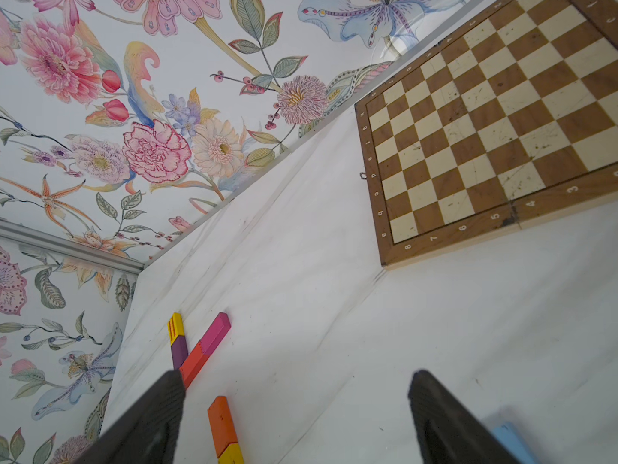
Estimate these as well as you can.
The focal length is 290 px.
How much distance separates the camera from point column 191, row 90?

The estimated depth of point column 191, row 90 from the camera is 0.471 m.

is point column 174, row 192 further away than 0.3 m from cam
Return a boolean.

True

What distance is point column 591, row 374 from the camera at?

The range from the camera to point column 591, row 374 is 0.198 m.

